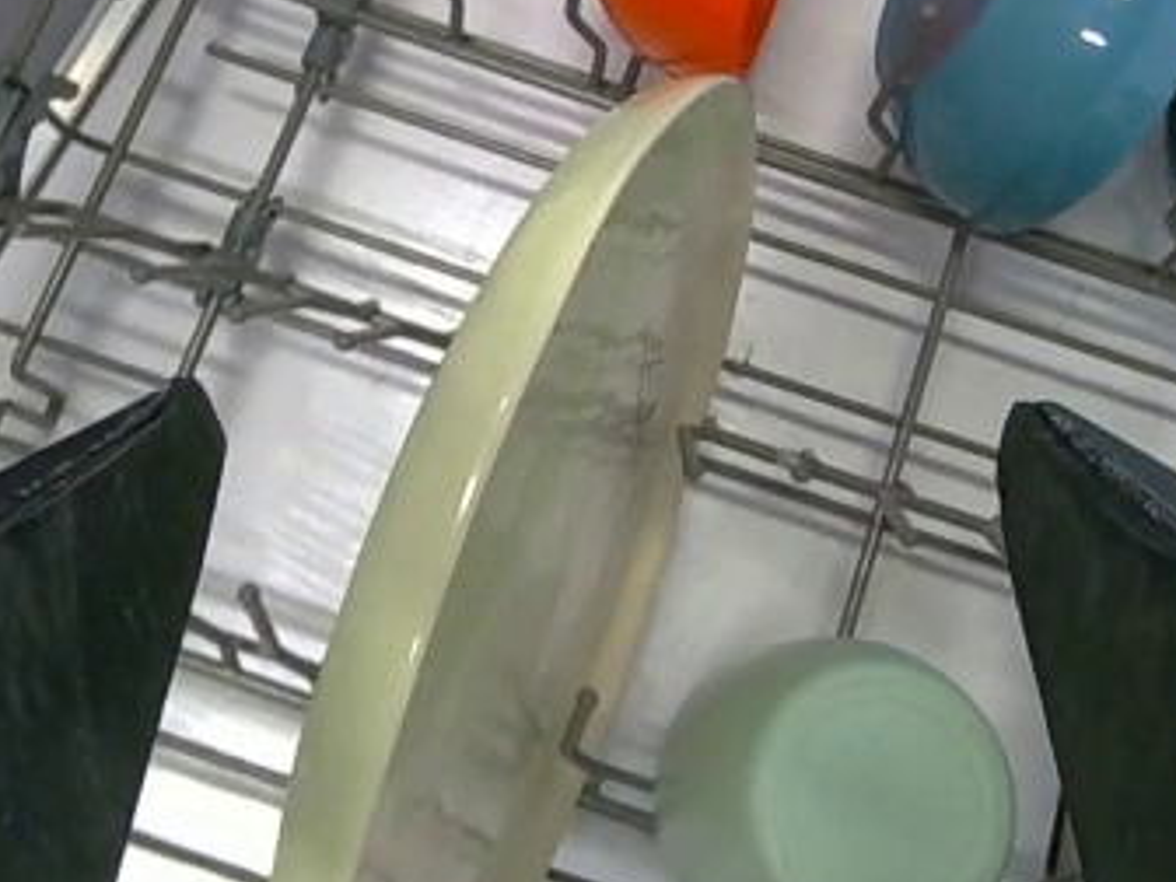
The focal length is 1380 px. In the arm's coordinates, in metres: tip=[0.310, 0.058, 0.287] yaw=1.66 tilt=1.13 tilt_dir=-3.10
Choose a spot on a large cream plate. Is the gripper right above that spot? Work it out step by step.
Large cream plate: at (582, 295)
Spot straight below the gripper: (564, 541)
Error right in the picture: about -0.001 m
Error up in the picture: about 0.028 m
Picture right, in the arm's axes = (cos(yaw), sin(yaw)) = (cos(1.66), sin(1.66)) = (-0.089, 0.996)
Picture up, in the arm's axes = (-sin(yaw), cos(yaw)) = (-0.996, -0.089)
Move = error right * picture right + error up * picture up = -0.001 * (-0.089, 0.996) + 0.028 * (-0.996, -0.089) = (-0.028, -0.003) m
New position = tip + move = (0.310, 0.058) + (-0.028, -0.003) = (0.282, 0.055) m
Distance to move = sqrt((-0.028)^2 + (-0.003)^2) = 0.028 m
Lined up (within 0.02 m)? 0.028 >= 0.02, so no
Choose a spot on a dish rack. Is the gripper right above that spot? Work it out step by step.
Dish rack: at (257, 190)
Spot straight below the gripper: (564, 541)
Error right in the picture: about -0.094 m
Error up in the picture: about 0.098 m
Picture right, in the arm's axes = (cos(yaw), sin(yaw)) = (cos(1.66), sin(1.66)) = (-0.089, 0.996)
Picture up, in the arm's axes = (-sin(yaw), cos(yaw)) = (-0.996, -0.089)
Move = error right * picture right + error up * picture up = -0.094 * (-0.089, 0.996) + 0.098 * (-0.996, -0.089) = (-0.089, -0.102) m
New position = tip + move = (0.310, 0.058) + (-0.089, -0.102) = (0.221, -0.044) m
Distance to move = sqrt((-0.089)^2 + (-0.102)^2) = 0.135 m
Lined up (within 0.02 m)? 0.135 >= 0.02, so no
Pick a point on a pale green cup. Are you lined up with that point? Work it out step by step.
Pale green cup: at (831, 778)
Spot straight below the gripper: (564, 541)
Error right in the picture: about 0.050 m
Error up in the picture: about -0.052 m
Picture right, in the arm's axes = (cos(yaw), sin(yaw)) = (cos(1.66), sin(1.66)) = (-0.089, 0.996)
Picture up, in the arm's axes = (-sin(yaw), cos(yaw)) = (-0.996, -0.089)
Move = error right * picture right + error up * picture up = 0.050 * (-0.089, 0.996) + (-0.052) * (-0.996, -0.089) = (0.047, 0.054) m
New position = tip + move = (0.310, 0.058) + (0.047, 0.054) = (0.357, 0.112) m
Distance to move = sqrt(0.047^2 + 0.054^2) = 0.072 m
Lined up (within 0.02 m)? 0.072 >= 0.02, so no
